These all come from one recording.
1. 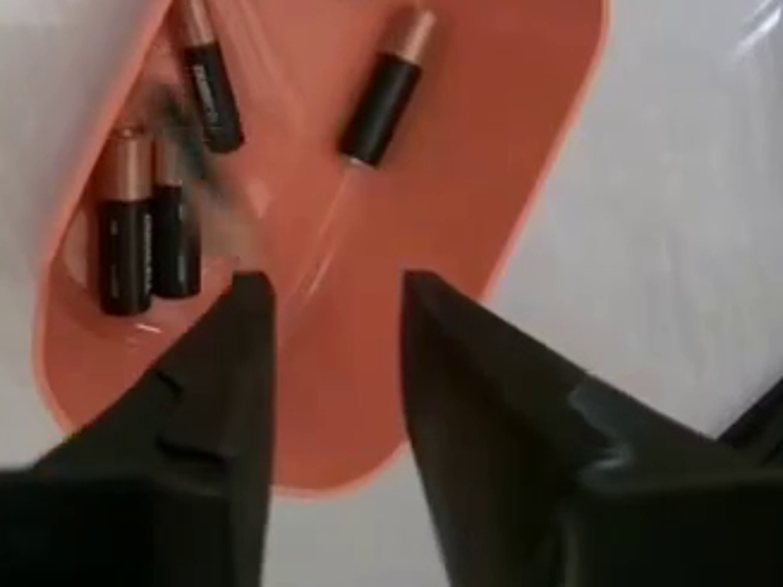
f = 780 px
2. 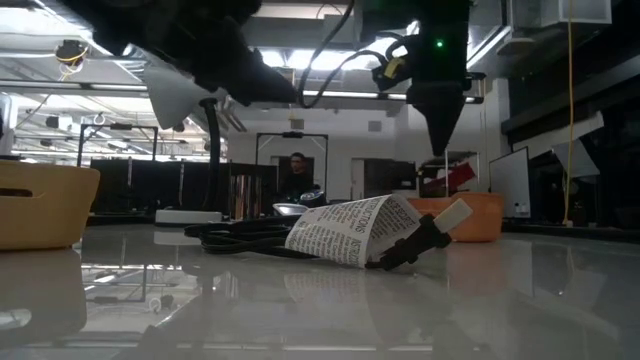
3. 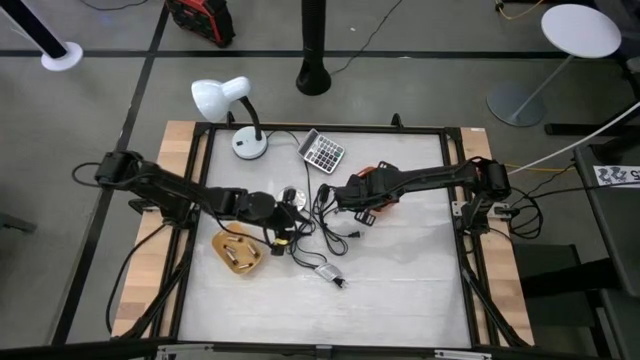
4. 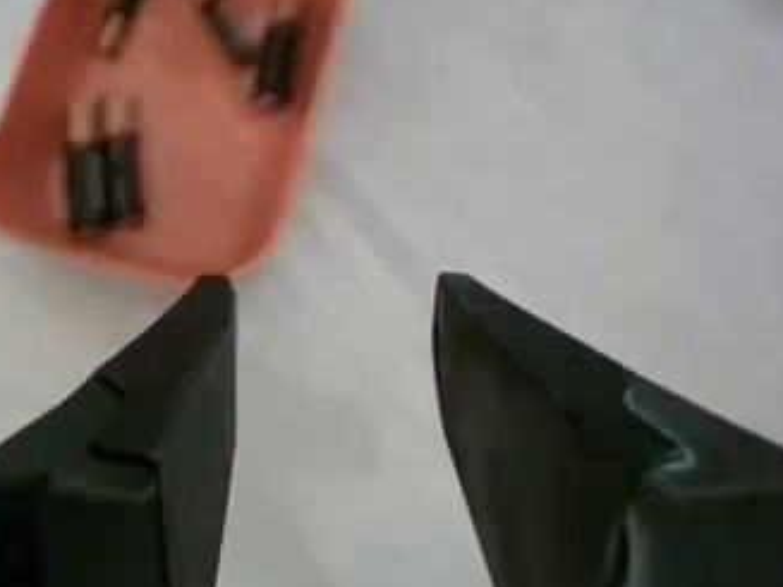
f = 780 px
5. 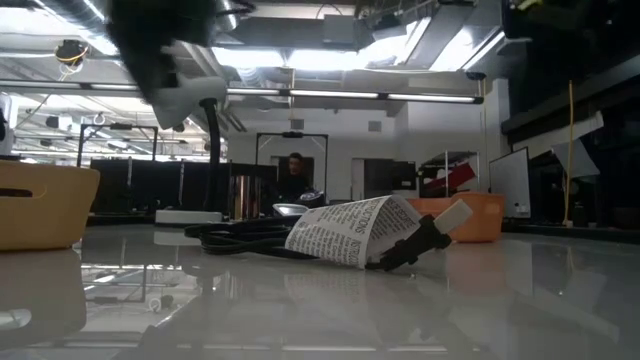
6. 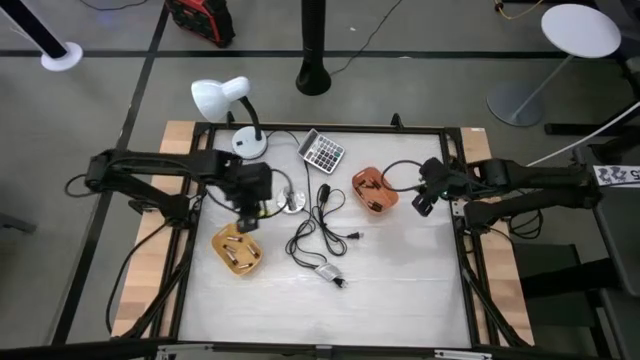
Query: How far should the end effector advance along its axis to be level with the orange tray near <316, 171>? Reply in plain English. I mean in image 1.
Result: The orange tray near <316, 171> lies ahead of the gripper tips, along the gripper axis, by 12.5 cm.
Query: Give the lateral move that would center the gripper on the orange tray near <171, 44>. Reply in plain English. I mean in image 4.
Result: The sideways correction needed to align the end effector with the orange tray near <171, 44> is 5.4 cm left.
